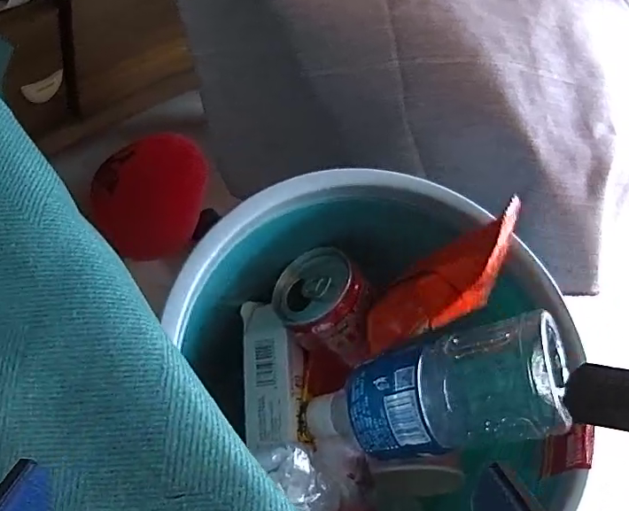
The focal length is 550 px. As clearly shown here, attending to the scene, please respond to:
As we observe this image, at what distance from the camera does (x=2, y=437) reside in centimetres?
13.8

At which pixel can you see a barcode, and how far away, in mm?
(267, 367), 331 mm

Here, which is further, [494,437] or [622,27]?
[622,27]

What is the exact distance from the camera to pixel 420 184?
30.2cm

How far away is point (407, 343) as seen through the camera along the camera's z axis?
30.1cm

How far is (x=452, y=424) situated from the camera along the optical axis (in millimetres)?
263

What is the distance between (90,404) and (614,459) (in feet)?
2.971

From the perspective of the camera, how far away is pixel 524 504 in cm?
9.0

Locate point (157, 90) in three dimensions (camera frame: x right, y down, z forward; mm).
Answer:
(-189, -208, 633)

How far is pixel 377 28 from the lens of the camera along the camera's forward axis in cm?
34.3

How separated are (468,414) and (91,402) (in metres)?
0.184

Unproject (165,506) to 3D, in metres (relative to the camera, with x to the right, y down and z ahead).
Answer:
(-0.043, 0.073, 0.144)

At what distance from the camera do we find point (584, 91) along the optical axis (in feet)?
1.143

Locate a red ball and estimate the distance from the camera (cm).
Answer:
(151,181), 60.1 cm

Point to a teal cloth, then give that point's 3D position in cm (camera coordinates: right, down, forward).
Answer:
(116, 384), at (-6.1, 3.9, 15.6)

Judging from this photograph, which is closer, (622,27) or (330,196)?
(330,196)

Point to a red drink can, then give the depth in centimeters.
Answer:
[320,300], 31.0 centimeters

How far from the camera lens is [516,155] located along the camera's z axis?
1.096 feet

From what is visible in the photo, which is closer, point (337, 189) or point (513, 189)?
point (337, 189)

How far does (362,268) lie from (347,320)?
0.053 metres

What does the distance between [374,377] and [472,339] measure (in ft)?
0.191
